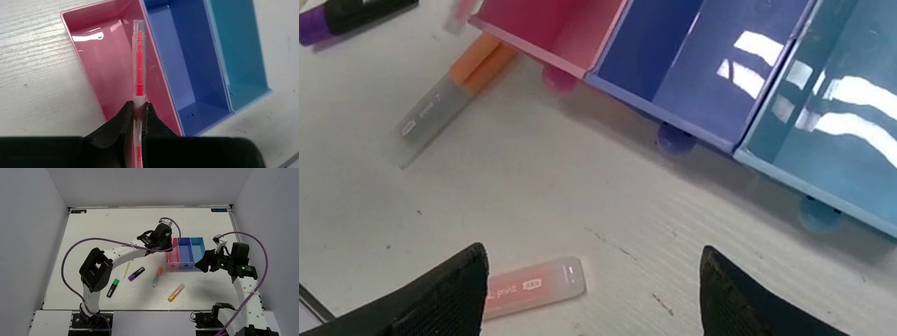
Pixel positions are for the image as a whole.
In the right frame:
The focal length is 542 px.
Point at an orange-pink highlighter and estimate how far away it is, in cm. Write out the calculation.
Pixel: (529, 283)
Edge pixels: (525, 267), (535, 308)
Size in the image = sqrt((535 - 525)**2 + (308 - 267)**2) = 42 px
Physical size ~ 2.4 cm
Distance = focal length * physical size / size in the image = 542 * 2.4 / 42 = 31.0 cm
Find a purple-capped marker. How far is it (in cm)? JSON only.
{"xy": [353, 7], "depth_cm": 38.3}
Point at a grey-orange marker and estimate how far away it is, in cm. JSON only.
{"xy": [450, 96], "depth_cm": 34.7}
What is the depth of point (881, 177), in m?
0.256
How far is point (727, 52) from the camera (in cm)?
29.0
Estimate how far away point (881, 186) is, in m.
0.255
